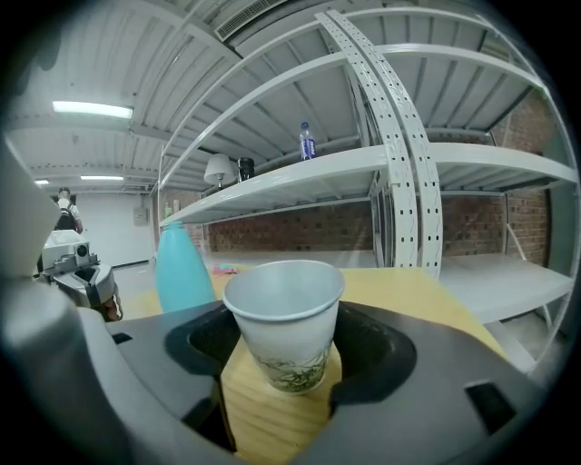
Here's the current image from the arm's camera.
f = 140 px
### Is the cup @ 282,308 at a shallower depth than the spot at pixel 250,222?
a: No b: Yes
b

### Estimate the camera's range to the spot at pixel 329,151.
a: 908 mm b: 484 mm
a

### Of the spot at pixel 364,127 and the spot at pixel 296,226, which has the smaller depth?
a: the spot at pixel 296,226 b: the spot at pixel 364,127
b

